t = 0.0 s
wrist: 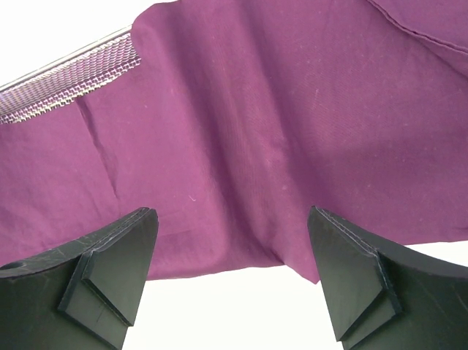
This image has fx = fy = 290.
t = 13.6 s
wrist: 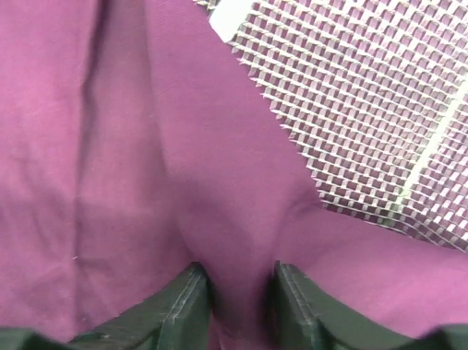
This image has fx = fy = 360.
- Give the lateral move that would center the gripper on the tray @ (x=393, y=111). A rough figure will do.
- right 0.08m
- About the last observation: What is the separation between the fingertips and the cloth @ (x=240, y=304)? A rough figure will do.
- 0.02m
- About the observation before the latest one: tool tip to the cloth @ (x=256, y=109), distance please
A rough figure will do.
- 0.15m
